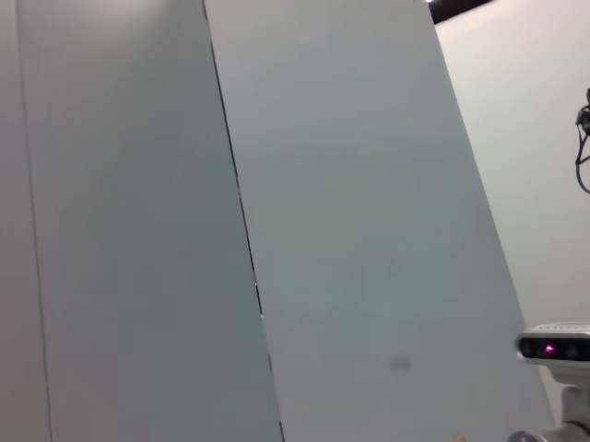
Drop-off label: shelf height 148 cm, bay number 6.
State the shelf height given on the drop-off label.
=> The shelf height is 148 cm.
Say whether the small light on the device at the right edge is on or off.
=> on
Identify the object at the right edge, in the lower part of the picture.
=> It is a white camera or sensor module with a dark front.
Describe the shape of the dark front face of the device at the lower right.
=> a long, rounded bar
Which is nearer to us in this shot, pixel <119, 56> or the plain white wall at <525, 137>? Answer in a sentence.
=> Pixel <119, 56> is closer to the camera.
